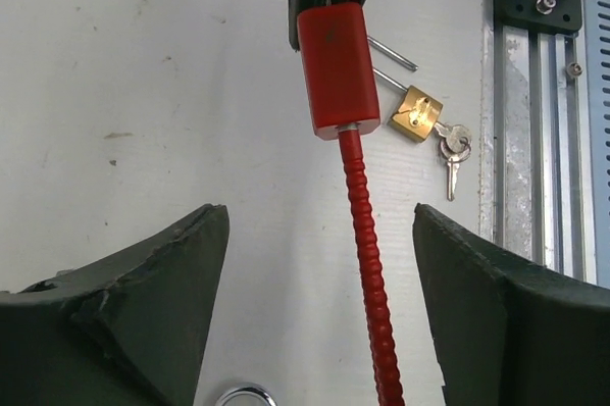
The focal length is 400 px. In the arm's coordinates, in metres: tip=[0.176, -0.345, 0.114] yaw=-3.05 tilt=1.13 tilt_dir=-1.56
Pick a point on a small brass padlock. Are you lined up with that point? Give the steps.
Small brass padlock: at (416, 115)
Going straight down, the gripper lands at: (319, 213)
Offset right in the picture ≈ 0.077 m
Offset up in the picture ≈ 0.075 m
Picture right, in the arm's axes = (cos(yaw), sin(yaw)) = (cos(-3.05), sin(-3.05)) = (-0.996, -0.091)
Picture up, in the arm's axes = (-sin(yaw), cos(yaw)) = (0.091, -0.996)
Move = offset right × picture right + offset up × picture up = 0.077 × (-0.996, -0.091) + 0.075 × (0.091, -0.996) = (-0.070, -0.082) m
Target = tip + move = (0.176, -0.345) + (-0.070, -0.082) = (0.106, -0.427) m
Length of the move = √((-0.070)² + (-0.082)²) = 0.108 m
Lined up (within 0.02 m)? 0.108 ≥ 0.02, so no
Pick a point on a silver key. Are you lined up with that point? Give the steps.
Silver key: at (453, 158)
Going straight down, the gripper lands at: (319, 213)
Offset right in the picture ≈ 0.104 m
Offset up in the picture ≈ 0.050 m
Picture right, in the arm's axes = (cos(yaw), sin(yaw)) = (cos(-3.05), sin(-3.05)) = (-0.996, -0.091)
Picture up, in the arm's axes = (-sin(yaw), cos(yaw)) = (0.091, -0.996)
Move = offset right × picture right + offset up × picture up = 0.104 × (-0.996, -0.091) + 0.050 × (0.091, -0.996) = (-0.099, -0.059) m
Target = tip + move = (0.176, -0.345) + (-0.099, -0.059) = (0.077, -0.404) m
Length of the move = √((-0.099)² + (-0.059)²) = 0.115 m
Lined up (within 0.02 m)? 0.115 ≥ 0.02, so no
